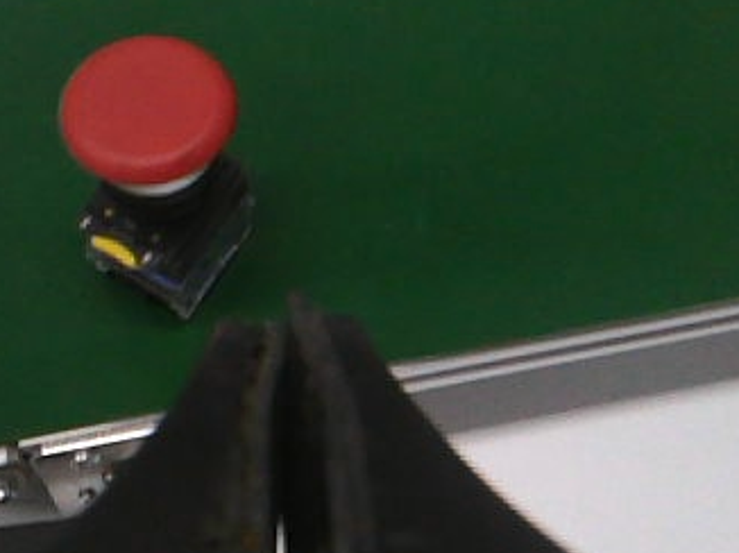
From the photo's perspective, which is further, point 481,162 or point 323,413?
point 481,162

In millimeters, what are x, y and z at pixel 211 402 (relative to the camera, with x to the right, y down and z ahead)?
(-14, 11, 100)

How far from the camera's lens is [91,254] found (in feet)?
0.94

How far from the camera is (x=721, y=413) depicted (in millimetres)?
371

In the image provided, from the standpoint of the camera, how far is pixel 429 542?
7.8 cm

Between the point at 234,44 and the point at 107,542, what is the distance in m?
0.27

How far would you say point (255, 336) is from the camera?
0.12 metres

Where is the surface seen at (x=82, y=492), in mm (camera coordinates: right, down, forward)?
(-77, 58, 304)

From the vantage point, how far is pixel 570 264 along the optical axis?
310mm

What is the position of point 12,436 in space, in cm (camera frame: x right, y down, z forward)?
(-8.9, 4.0, 27.8)

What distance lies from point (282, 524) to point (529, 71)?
25.0 cm

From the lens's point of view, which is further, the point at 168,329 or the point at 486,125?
the point at 486,125

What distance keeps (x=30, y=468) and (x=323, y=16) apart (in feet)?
0.51

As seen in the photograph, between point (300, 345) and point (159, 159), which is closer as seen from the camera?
point (300, 345)

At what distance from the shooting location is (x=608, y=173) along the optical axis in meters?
0.32

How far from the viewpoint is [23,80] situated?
32.1 cm

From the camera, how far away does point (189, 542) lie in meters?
0.08

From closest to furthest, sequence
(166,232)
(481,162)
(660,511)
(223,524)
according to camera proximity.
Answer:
1. (223,524)
2. (166,232)
3. (481,162)
4. (660,511)

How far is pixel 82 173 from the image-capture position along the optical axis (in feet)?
1.02

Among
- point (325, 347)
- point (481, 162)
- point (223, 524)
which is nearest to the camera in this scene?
point (223, 524)

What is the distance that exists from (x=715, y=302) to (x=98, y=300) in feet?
0.54

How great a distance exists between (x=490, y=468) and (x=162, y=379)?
120mm
